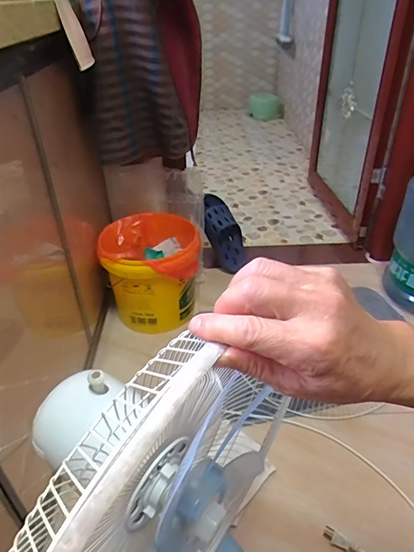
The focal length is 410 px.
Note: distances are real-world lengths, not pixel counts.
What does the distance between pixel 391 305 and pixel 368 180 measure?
44.2 centimetres

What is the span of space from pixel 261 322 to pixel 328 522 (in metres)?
0.668

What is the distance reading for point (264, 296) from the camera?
240 millimetres

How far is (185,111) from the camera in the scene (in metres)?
1.053

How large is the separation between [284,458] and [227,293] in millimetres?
674

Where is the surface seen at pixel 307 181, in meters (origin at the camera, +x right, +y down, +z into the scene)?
(0.482, -0.452, 1.939)

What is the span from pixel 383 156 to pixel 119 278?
89.4 cm

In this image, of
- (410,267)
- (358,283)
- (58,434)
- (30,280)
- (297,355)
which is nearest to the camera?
(297,355)

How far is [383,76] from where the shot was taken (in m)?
1.299

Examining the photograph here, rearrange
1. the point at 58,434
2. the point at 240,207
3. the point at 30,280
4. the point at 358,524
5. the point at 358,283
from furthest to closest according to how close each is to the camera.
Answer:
1. the point at 240,207
2. the point at 358,283
3. the point at 30,280
4. the point at 358,524
5. the point at 58,434

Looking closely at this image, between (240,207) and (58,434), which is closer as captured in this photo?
(58,434)

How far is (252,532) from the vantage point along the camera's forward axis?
0.702 metres

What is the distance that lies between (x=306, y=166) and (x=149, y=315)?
1454mm

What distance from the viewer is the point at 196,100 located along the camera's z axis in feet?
3.467

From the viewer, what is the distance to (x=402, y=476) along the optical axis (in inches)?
30.74

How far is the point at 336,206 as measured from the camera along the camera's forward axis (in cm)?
169.6

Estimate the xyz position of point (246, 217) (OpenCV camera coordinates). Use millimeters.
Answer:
(169, -248, 1726)

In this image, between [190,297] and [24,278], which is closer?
[24,278]

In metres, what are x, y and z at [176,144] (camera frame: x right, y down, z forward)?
(-0.077, -0.332, 1.030)

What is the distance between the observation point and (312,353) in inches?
9.00

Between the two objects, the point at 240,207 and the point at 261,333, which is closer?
the point at 261,333

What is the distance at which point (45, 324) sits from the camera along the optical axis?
1069 mm

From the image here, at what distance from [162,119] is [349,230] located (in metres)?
0.937
